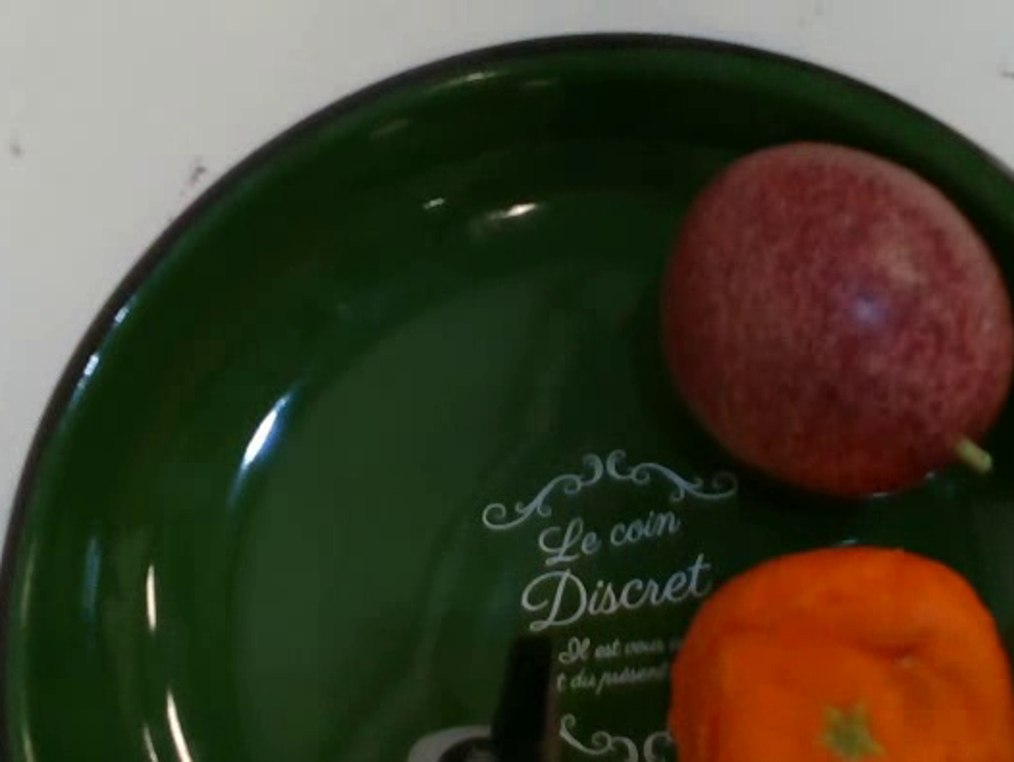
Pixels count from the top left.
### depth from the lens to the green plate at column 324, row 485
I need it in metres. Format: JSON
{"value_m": 0.25}

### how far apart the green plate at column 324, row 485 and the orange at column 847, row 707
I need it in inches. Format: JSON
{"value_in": 5}

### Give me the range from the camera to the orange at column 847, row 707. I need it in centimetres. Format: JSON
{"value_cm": 18}

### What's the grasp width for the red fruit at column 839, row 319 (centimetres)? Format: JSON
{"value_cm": 6}

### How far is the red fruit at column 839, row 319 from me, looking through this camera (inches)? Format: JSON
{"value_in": 8}

